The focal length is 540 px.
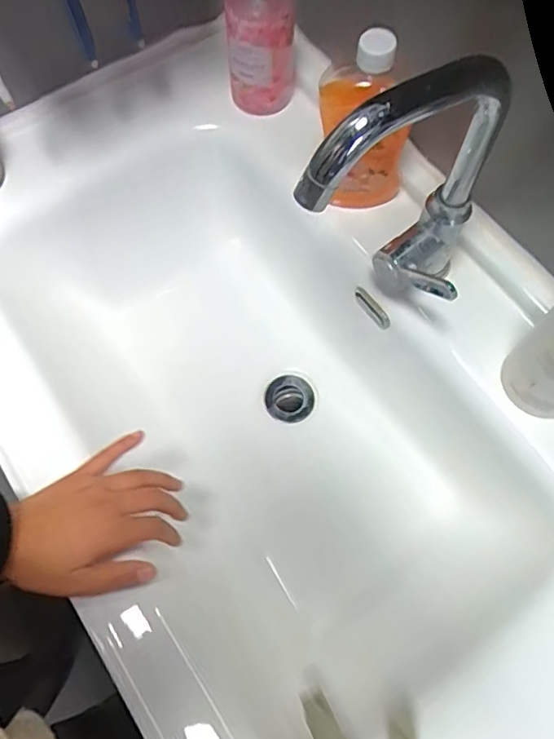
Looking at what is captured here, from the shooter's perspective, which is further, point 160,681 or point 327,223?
point 327,223

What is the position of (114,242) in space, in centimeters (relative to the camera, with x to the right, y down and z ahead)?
(-18.6, -14.5, 61.6)

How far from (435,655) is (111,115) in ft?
2.10

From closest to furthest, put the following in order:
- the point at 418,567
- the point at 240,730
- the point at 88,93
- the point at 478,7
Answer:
the point at 240,730 < the point at 418,567 < the point at 88,93 < the point at 478,7

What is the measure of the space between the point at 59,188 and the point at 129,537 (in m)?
0.39

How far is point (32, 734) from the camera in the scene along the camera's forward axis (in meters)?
0.33

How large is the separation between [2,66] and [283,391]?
45.7cm

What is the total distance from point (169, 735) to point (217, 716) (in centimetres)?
3.8

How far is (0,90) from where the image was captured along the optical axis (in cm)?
47.1

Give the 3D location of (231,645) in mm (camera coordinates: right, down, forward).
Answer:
(-40, 245, 477)

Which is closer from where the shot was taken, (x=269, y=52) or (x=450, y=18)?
(x=269, y=52)

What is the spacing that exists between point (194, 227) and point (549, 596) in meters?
0.52

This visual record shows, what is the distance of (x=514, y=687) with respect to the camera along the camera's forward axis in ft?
1.37

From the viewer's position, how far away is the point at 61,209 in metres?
0.59

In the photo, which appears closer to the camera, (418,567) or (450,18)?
(418,567)

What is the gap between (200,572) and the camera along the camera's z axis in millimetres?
500

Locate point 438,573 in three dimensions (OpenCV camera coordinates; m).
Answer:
(0.150, 0.189, 0.498)

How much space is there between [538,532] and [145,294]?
0.48 metres

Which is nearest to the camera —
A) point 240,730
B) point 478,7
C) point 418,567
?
point 240,730

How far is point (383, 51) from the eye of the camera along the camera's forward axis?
1.398ft

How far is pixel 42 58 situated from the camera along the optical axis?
1.912 feet

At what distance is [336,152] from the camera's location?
1.041 ft

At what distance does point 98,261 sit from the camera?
613mm
